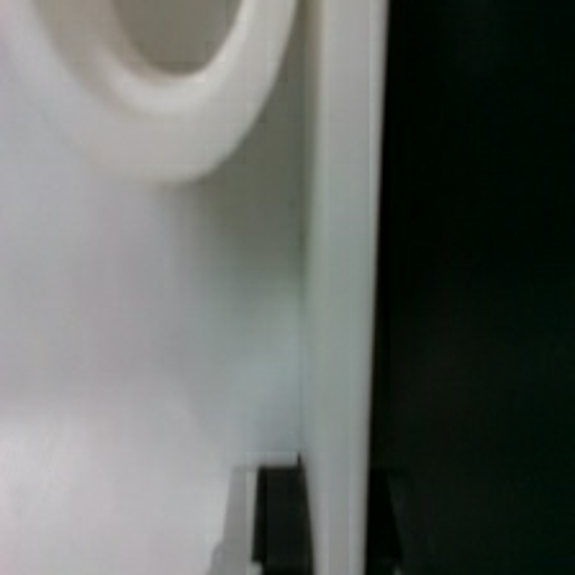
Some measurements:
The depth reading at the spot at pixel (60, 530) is 70mm.
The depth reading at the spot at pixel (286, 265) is 65mm.
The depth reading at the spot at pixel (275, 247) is 65mm.
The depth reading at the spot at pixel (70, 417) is 67mm.
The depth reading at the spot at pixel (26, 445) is 67mm.
